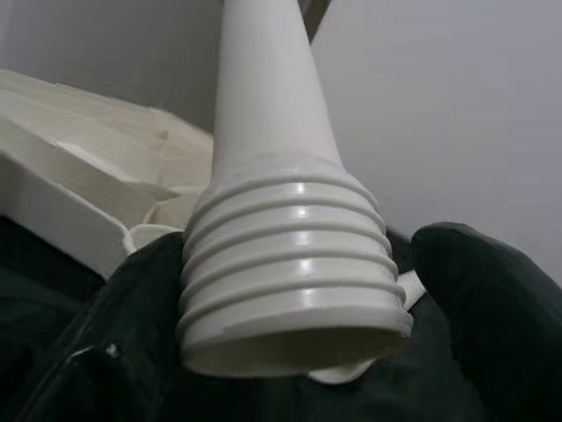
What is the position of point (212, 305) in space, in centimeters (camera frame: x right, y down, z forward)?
(-1.2, 1.8, 6.4)

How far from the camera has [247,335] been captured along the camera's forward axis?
60 mm

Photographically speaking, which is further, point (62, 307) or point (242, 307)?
point (62, 307)

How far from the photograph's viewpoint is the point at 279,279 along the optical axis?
6.2 cm

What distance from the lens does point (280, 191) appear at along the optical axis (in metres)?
0.071

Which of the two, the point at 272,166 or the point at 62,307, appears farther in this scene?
the point at 62,307

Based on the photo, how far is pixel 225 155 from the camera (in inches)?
3.63

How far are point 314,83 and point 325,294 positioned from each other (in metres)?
0.077

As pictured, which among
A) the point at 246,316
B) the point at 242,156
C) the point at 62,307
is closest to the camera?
the point at 246,316

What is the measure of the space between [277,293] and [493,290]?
0.043 m

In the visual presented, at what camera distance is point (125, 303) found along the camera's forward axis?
0.064 m

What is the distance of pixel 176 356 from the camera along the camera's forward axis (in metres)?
0.071

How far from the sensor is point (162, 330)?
0.068 metres

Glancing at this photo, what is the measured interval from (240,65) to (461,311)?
94 millimetres

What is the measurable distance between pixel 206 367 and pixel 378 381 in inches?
6.39

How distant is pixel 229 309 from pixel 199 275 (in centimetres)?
1.2

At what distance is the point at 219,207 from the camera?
7.6cm

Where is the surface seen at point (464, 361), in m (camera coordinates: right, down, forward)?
(0.040, 0.034, 0.077)

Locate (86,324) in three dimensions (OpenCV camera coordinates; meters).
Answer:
(-0.033, 0.020, 0.061)

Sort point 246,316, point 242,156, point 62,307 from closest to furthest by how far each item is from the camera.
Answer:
point 246,316 < point 242,156 < point 62,307

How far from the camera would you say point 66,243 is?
7.41 inches

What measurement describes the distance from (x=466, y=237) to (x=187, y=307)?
62 mm
